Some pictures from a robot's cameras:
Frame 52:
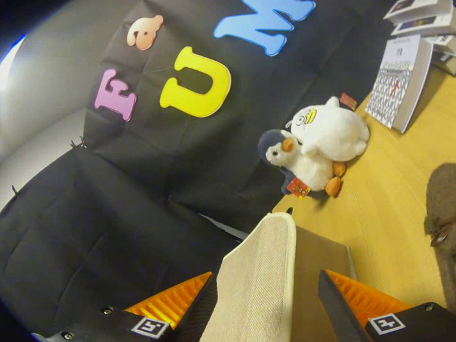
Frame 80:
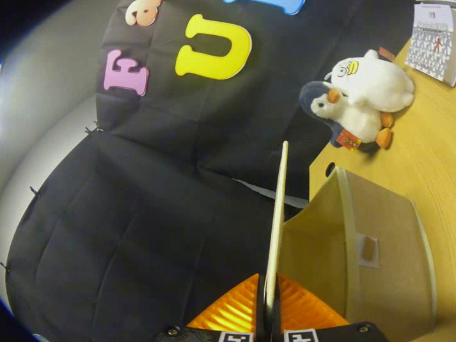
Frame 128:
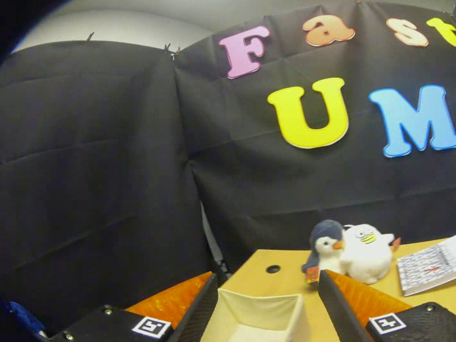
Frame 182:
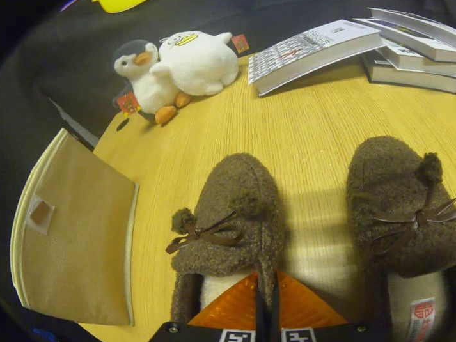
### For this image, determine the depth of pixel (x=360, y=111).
roughly 0.229 m

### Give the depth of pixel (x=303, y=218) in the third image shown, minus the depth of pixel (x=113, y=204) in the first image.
-0.155 m

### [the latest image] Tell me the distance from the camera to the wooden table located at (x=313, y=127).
roughly 0.249 m

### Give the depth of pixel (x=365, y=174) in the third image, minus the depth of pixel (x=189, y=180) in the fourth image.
0.406 m

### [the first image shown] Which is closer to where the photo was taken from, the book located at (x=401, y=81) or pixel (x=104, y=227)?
the book located at (x=401, y=81)

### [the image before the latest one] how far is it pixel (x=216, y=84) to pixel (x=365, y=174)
roughly 0.895 m

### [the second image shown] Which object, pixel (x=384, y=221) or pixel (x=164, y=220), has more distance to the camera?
pixel (x=164, y=220)

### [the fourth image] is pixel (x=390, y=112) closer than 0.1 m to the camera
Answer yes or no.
no

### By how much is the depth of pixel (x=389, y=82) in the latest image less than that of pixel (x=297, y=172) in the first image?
0.260 m

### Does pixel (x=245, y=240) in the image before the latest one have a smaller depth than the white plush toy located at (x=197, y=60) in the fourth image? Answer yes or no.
no

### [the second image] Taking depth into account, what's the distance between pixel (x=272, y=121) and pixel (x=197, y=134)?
roughly 0.392 m

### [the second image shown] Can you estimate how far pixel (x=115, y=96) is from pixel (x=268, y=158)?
roughly 0.990 m

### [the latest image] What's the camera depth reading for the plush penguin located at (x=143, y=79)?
roughly 0.384 m

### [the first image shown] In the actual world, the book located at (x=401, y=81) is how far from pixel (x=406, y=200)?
roughly 0.269 m

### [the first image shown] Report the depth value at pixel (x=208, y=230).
roughly 1.081 m

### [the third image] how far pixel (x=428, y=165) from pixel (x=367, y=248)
roughly 0.502 m

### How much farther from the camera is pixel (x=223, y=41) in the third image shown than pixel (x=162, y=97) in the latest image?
0.594 m

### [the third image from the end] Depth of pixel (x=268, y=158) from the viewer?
roughly 1.018 m

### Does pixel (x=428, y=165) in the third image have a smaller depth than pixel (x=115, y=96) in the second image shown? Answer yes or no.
yes

